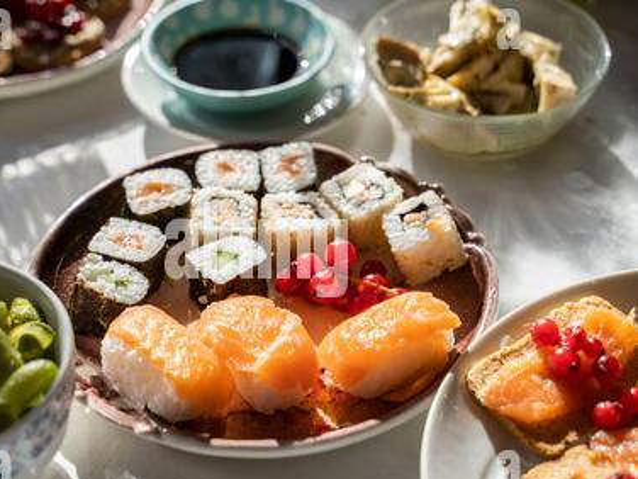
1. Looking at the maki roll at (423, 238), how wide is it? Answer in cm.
3.2 cm wide.
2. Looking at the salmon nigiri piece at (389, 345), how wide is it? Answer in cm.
3.6 cm wide.
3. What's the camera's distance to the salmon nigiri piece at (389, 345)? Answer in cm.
The depth is 62.6 cm.
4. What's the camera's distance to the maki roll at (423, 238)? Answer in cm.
Its depth is about 69.2 cm.
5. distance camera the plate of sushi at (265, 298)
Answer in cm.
Estimated at 68.4 cm.
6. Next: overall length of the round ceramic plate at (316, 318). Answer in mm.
Around 201 mm long.
